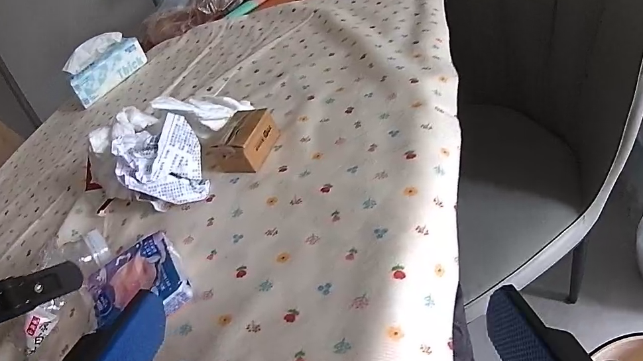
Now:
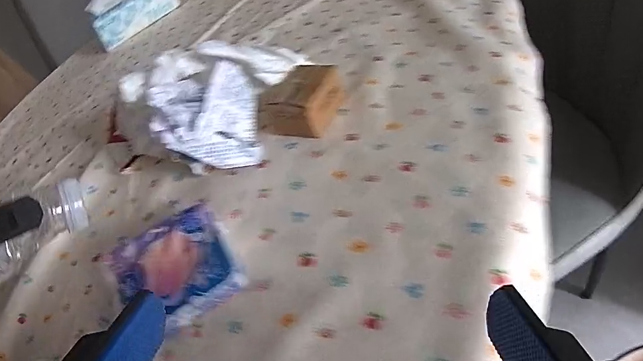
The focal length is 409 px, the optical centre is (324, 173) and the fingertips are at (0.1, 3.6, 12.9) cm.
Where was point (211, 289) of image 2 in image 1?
[165, 300]
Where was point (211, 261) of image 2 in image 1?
[164, 276]
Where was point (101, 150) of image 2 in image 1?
[80, 197]
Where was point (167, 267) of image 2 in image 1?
[131, 285]
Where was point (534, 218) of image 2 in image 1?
[439, 220]
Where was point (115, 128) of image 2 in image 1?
[91, 177]
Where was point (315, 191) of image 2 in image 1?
[251, 216]
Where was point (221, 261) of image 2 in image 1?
[171, 276]
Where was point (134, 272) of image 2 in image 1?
[105, 291]
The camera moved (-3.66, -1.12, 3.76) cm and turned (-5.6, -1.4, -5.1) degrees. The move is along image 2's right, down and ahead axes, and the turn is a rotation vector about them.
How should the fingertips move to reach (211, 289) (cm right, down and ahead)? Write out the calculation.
Same point in image 1: (165, 300)
Lens distortion: too large to triangulate
Depth ≈ 17.0 cm
Right of the camera ≈ -4.9 cm
Down from the camera ≈ 5.1 cm
From the fingertips = (right, down, depth) − fingertips = (-4.9, 5.1, 17.0) − (0.1, 3.6, 12.9) = (-5.0, 1.5, 4.1) cm
Between the fingers? no
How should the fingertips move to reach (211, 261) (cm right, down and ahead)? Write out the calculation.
Same point in image 1: (164, 276)
Lens distortion: too large to triangulate
Depth ≈ 17.9 cm
Right of the camera ≈ -5.1 cm
Down from the camera ≈ 4.0 cm
From the fingertips = (right, down, depth) − fingertips = (-5.1, 4.0, 17.9) − (0.1, 3.6, 12.9) = (-5.2, 0.4, 5.0) cm
Between the fingers? no
